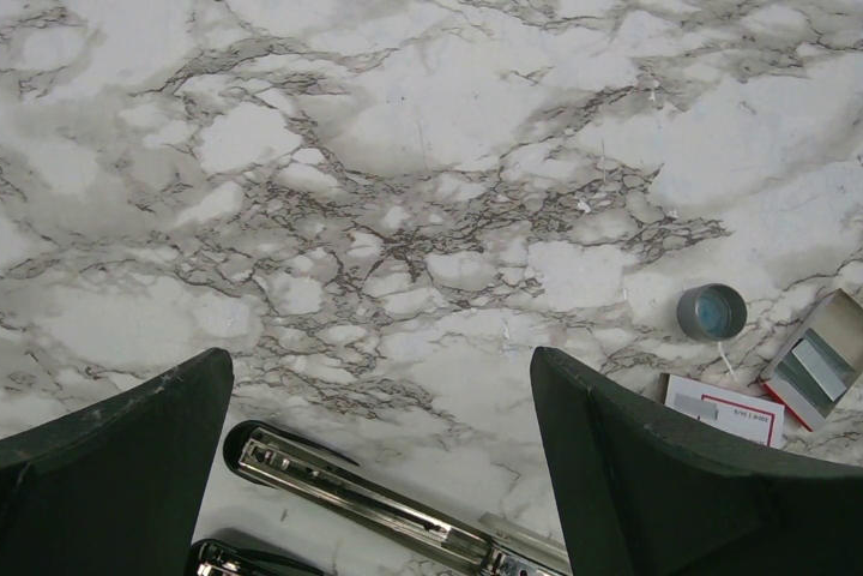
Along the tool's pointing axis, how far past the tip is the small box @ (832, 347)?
8.4 cm.
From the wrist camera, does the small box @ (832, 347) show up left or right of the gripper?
Right.
